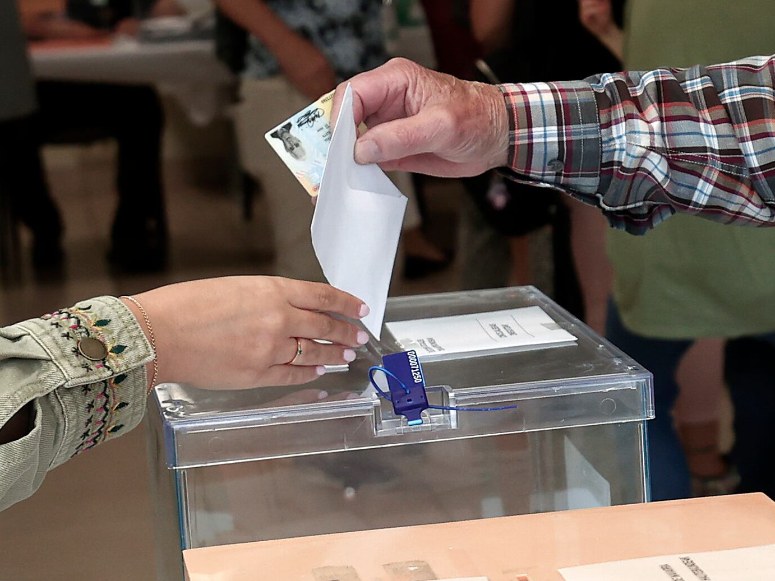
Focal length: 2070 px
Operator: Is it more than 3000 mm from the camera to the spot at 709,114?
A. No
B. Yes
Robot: A
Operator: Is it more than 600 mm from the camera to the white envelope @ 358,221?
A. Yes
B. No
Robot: A
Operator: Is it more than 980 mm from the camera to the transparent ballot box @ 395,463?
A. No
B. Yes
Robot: B
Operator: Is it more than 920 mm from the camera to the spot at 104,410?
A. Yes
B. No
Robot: A
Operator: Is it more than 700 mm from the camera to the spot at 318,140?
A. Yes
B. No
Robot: A
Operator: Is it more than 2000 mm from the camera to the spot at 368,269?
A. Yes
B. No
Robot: B
